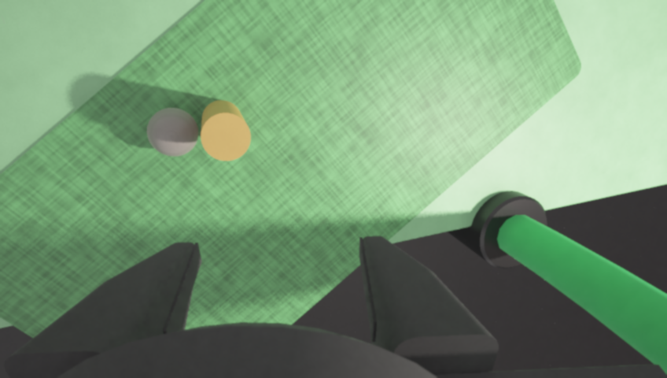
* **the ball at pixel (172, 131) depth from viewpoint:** 331 mm
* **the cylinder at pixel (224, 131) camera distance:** 298 mm
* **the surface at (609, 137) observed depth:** 508 mm
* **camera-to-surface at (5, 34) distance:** 318 mm
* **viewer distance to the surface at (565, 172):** 506 mm
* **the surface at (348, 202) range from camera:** 436 mm
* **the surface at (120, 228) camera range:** 381 mm
